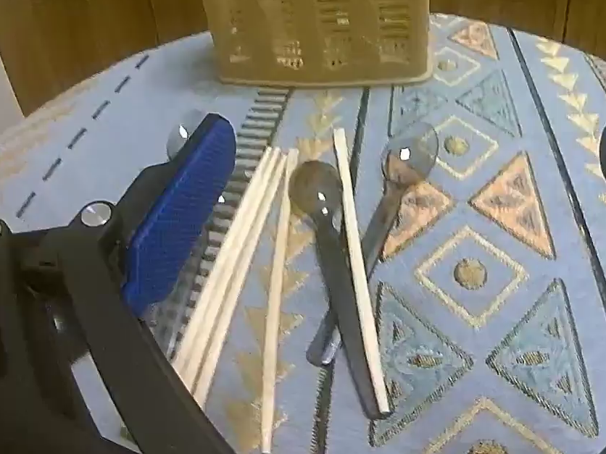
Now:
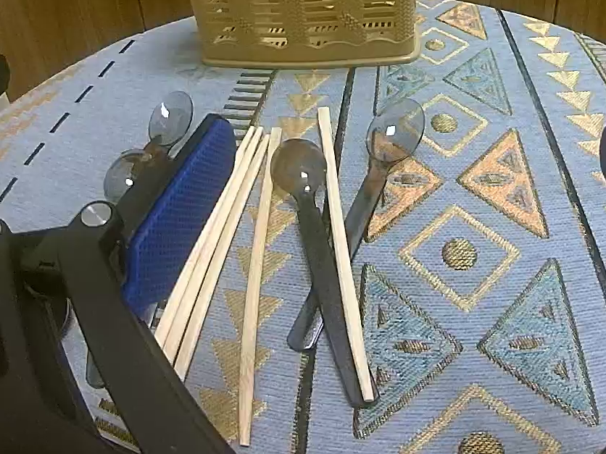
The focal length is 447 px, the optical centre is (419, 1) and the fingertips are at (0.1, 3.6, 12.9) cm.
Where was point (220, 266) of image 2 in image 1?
[241, 282]
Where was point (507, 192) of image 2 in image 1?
[517, 214]
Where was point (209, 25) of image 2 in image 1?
[224, 43]
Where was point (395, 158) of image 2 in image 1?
[409, 181]
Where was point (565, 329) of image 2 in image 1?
[569, 345]
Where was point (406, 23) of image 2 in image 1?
[420, 45]
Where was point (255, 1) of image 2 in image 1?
[271, 21]
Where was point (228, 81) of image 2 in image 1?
[245, 100]
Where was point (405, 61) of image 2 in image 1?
[418, 82]
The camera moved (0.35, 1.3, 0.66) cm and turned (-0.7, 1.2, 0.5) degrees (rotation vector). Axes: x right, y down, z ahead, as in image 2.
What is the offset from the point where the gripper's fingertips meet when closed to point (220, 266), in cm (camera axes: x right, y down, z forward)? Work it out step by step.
Same point in image 1: (241, 282)
Lens distortion: too large to triangulate
Estimated depth: about 17.0 cm
Right of the camera: about -9.5 cm
Down from the camera: about 12.7 cm
From the fingertips = (right, down, depth) - fingertips = (-9.5, 12.7, 17.0) - (0.1, 3.6, 12.9) = (-9.6, 9.1, 4.1) cm
If I closed now, would that point be between the fingertips? no
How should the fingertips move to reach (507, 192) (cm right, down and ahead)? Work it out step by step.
Same point in image 1: (517, 214)
Lens distortion: too large to triangulate
Estimated depth: about 22.0 cm
Right of the camera: about 4.7 cm
Down from the camera: about 10.3 cm
From the fingertips = (right, down, depth) - fingertips = (4.7, 10.3, 22.0) - (0.1, 3.6, 12.9) = (4.6, 6.7, 9.1) cm
If I closed now, would that point be between the fingertips? no
